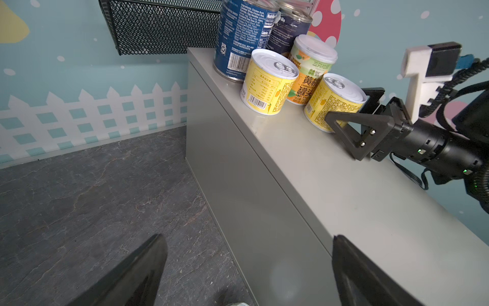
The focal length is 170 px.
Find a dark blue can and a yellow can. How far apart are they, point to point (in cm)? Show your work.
Dark blue can: at (247, 20), depth ≈ 23.9 cm
Yellow can: at (272, 73), depth ≈ 22.7 cm
Gap across the image ≈ 8.2 cm
Depth gap = 23.9 - 22.7 = 1.2 cm
Total distance = √(gap across the image² + depth gap²) = √(8.2² + 1.2²) = 8.3 cm
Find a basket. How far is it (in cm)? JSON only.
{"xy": [151, 27], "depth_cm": 29.7}
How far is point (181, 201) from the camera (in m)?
0.499
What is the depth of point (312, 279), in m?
0.215
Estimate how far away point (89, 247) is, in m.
0.381
